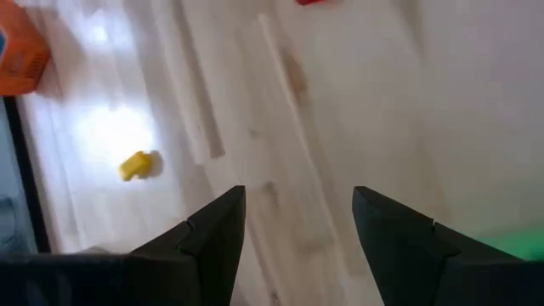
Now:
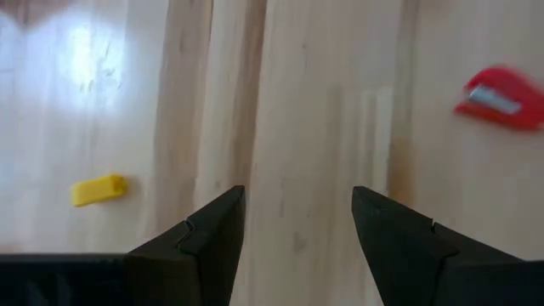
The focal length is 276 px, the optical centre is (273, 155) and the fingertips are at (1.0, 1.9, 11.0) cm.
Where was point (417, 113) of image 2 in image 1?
[286, 21]
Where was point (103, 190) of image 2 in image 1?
[136, 165]
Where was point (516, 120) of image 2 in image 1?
out of view
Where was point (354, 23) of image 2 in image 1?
out of view
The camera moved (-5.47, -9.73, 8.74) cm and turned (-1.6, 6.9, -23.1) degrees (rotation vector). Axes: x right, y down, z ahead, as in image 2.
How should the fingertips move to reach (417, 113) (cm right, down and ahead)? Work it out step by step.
Same point in image 1: (286, 21)
Lens distortion: small
Without the rotation = (286, 21) rotated by (1.6, -6.9, 23.1) degrees = (307, 22)
Disparity in x = 307 − 417 = -110 px
Pixels from centre = 307 − 273 = 34 px
Depth = (focal length × move right − pixels from centre × move ahead) / disparity = (276 × (-5.47) − 34 × 8.74) / (-110) = (-1509.72 − 297.16) / (-110) = -1806.88 / (-110) = 16.4 cm
Right of the camera = (x − centre x) × depth / focal length = (417 − 273) × 16.4 / 276 = 8.6 cm
Down from the camera = (y − centre y) × depth / focal length = (113 − 155) × 16.4 / 276 = -2.5 cm
From the fingertips = (right, down, depth) − fingertips = (8.6, -2.5, 16.4) − (1.0, 1.9, 11.0) = (7.6, -4.4, 5.4) cm
Is that point where the fingertips would close? no
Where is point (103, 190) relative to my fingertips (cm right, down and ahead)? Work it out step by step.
Same point in image 1: (136, 165)
Lens distortion: small
Without the rotation = (136, 165) rotated by (1.6, -6.9, 23.1) degrees = (102, 92)
Disparity in y = 92 − 190 = -98 px
Pixels from centre = 92 − 155 = -63 px
Depth = (focal length × move down − pixels from centre × move ahead) / disparity = (276 × (-9.73) − (-63) × 8.74) / (-98) = (-2685.48 − (-550.62)) / (-98) = -2134.86 / (-98) = 21.8 cm
Right of the camera ≈ -13.6 cm
Down from the camera ≈ 2.8 cm
From the fingertips = (right, down, depth) − fingertips = (-13.6, 2.8, 21.8) − (1.0, 1.9, 11.0) = (-14.6, 0.9, 10.8) cm
Is that point where the fingertips would close? no
